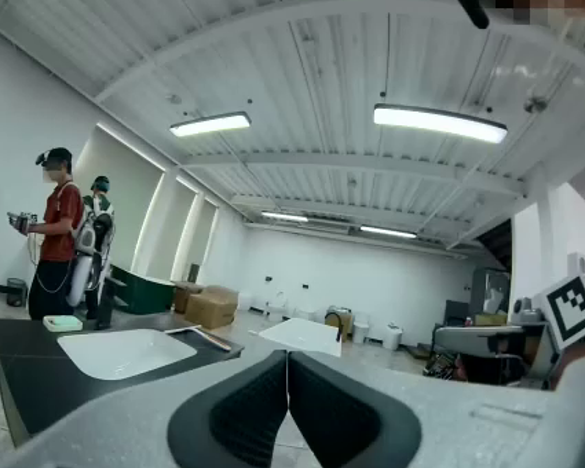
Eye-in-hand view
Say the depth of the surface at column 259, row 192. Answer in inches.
188.3 inches
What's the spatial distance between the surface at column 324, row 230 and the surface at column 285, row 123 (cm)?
322.1 centimetres
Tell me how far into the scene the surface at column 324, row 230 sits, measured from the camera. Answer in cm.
526.6 centimetres
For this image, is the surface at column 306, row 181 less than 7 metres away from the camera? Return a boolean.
True
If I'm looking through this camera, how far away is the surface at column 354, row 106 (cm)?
197.3 centimetres
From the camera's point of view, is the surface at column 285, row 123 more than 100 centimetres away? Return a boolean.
True
